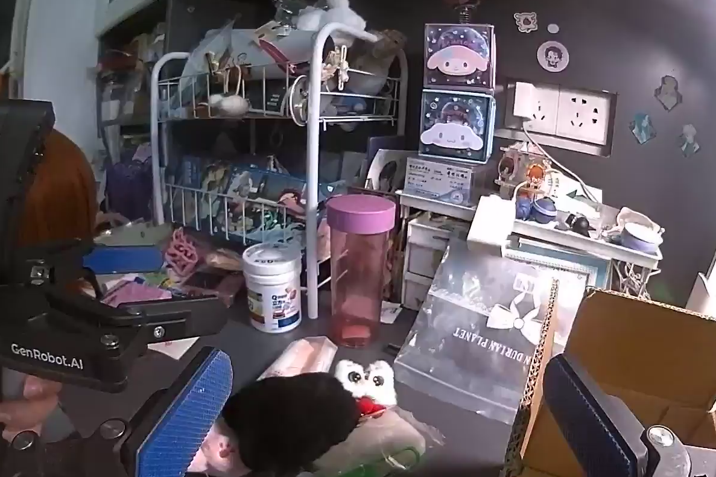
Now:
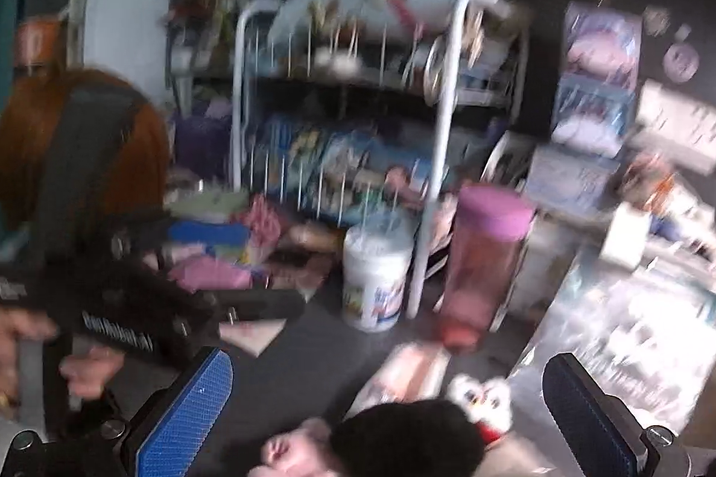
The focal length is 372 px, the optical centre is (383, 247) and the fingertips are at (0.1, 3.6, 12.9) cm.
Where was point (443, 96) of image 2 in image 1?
[309, 121]
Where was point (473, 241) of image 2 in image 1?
[348, 243]
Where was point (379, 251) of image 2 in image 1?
[271, 262]
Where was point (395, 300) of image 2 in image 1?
[292, 304]
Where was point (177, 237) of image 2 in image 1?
[98, 264]
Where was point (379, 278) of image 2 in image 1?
[273, 285]
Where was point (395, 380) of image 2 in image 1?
[287, 369]
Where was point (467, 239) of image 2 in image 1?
[344, 242]
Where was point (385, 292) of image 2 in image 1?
[281, 297]
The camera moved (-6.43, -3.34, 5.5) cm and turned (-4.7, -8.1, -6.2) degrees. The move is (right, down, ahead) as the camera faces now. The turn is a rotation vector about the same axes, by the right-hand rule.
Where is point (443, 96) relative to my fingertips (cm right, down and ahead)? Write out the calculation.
Same point in image 1: (309, 121)
Lens distortion: too large to triangulate
Depth ≈ 31.9 cm
Right of the camera ≈ 5.5 cm
Down from the camera ≈ -13.9 cm
From the fingertips = (right, down, depth) − fingertips = (5.5, -13.9, 31.9) − (0.1, 3.6, 12.9) = (5.4, -17.5, 19.0) cm
Would closing now pinch that exact spot? no
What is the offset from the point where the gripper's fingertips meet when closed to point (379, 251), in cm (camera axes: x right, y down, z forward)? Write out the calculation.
Same point in image 1: (271, 262)
Lens distortion: too large to triangulate
Depth ≈ 37.0 cm
Right of the camera = (x − centre x) × depth ÷ focal length = (379 − 383) × 37.0 ÷ 372 = -0.4 cm
Down from the camera = (y − centre y) × depth ÷ focal length = (251 − 247) × 37.0 ÷ 372 = 0.4 cm
From the fingertips = (right, down, depth) − fingertips = (-0.4, 0.4, 37.0) − (0.1, 3.6, 12.9) = (-0.5, -3.2, 24.1) cm
Would closing now pinch that exact spot? no
